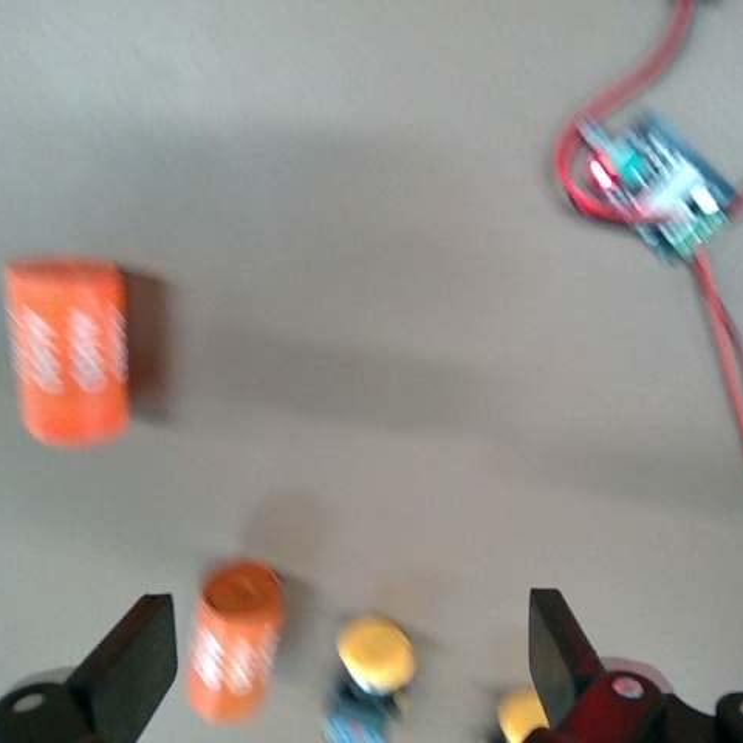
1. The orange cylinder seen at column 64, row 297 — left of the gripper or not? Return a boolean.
true
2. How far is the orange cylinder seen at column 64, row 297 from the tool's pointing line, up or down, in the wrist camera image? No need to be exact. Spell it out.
nine centimetres up
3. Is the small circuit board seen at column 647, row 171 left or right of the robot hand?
right
